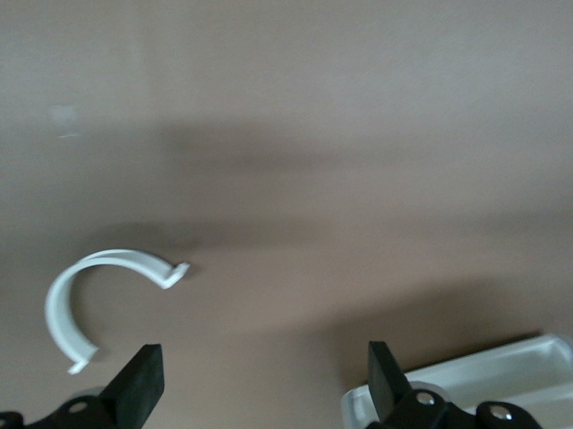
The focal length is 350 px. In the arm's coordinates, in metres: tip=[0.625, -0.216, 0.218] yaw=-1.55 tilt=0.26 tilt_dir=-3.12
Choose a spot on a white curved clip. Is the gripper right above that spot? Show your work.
White curved clip: pixel (59, 307)
Going straight down, the gripper lands at: (278, 206)
Offset right in the picture ≈ -0.256 m
Offset up in the picture ≈ -0.112 m
Picture right, in the arm's axes = (cos(yaw), sin(yaw)) = (cos(-1.55), sin(-1.55)) = (0.021, -1.000)
Picture up, in the arm's axes = (-sin(yaw), cos(yaw)) = (1.000, 0.021)
Move = offset right × picture right + offset up × picture up = -0.256 × (0.021, -1.000) + (-0.112) × (1.000, 0.021) = (-0.117, 0.254) m
Target = tip + move = (0.625, -0.216) + (-0.117, 0.254) = (0.508, 0.038) m
Distance to move = √((-0.117)² + 0.254²) = 0.280 m
Lined up (within 0.02 m)? 0.280 ≥ 0.02, so no
